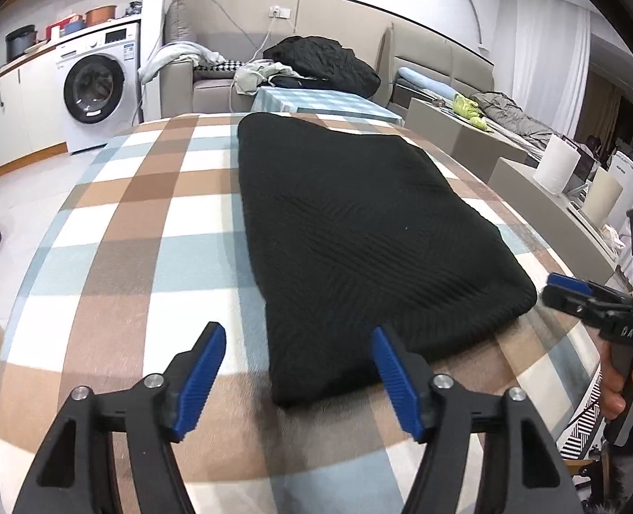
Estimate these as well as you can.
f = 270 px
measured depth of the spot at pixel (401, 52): 237.0 cm
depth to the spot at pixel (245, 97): 156.9 cm
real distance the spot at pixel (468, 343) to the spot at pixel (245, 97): 188.8 cm
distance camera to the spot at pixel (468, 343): 18.4 cm
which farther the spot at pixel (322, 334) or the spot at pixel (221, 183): the spot at pixel (221, 183)
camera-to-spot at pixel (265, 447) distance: 12.6 cm
